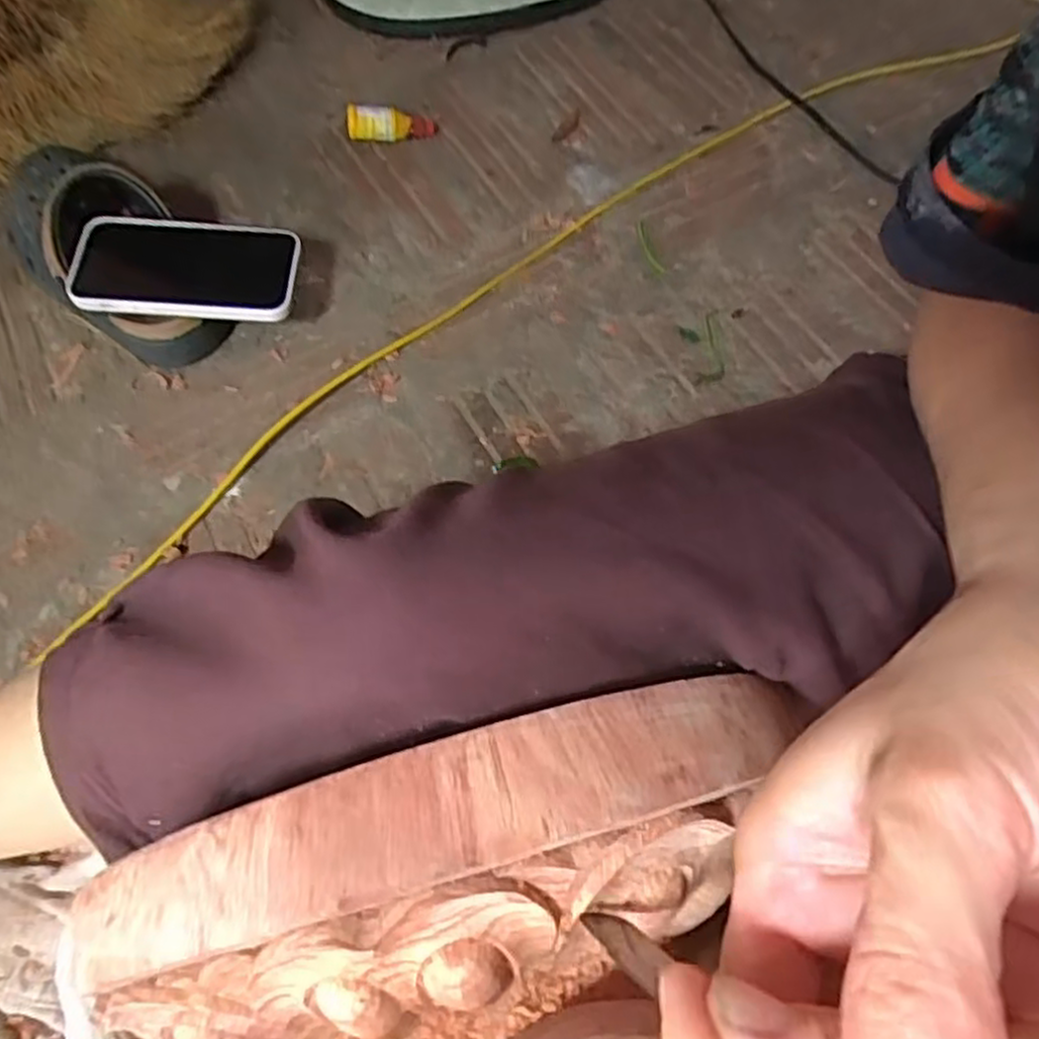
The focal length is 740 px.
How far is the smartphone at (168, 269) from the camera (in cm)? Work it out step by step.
Edge pixels: (70, 263), (296, 276)
Physical size across the view: about 15.9 cm
Size in pixels = sqrt((296 - 70)^2 + (276 - 263)^2) = 226 px
Distance = focal length * physical size / size in pixels = 740 * 15.9 / 226 = 52.1 cm
